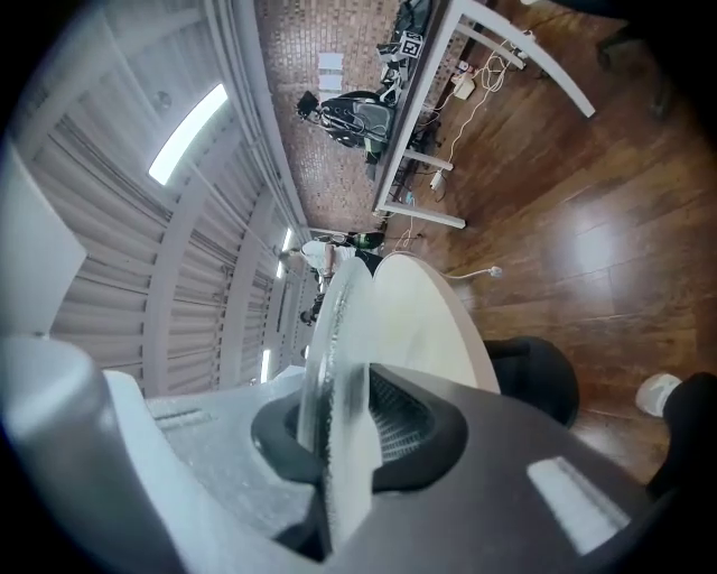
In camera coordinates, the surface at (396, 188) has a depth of three hundred four centimetres.
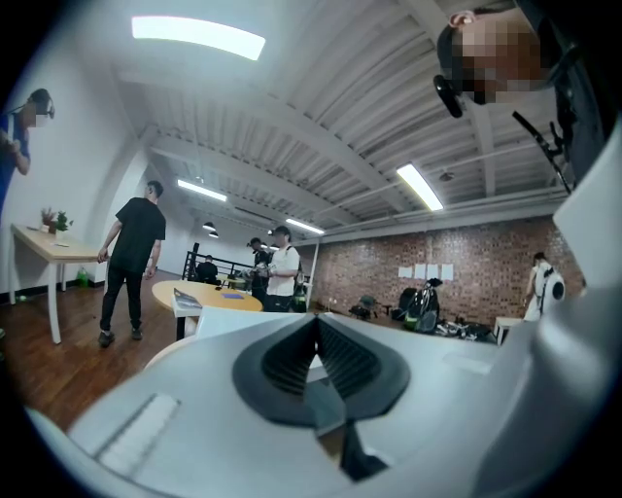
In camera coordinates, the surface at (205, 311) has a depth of twenty-six centimetres.
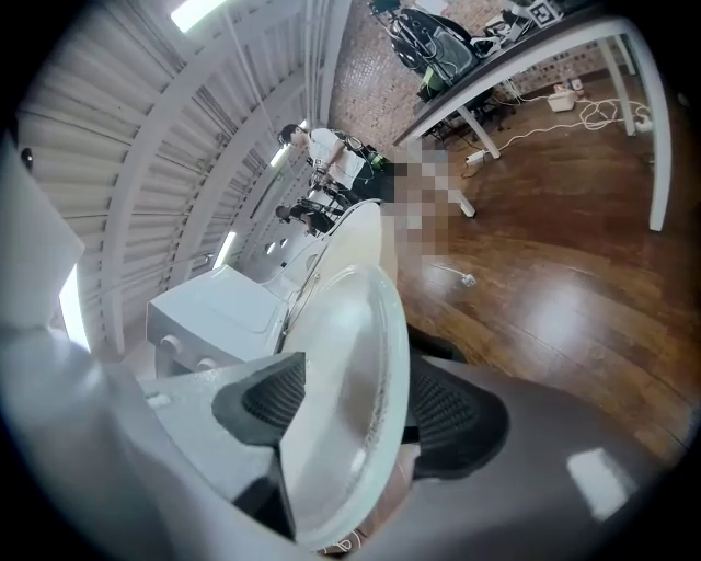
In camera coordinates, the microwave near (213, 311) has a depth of twenty-four centimetres.
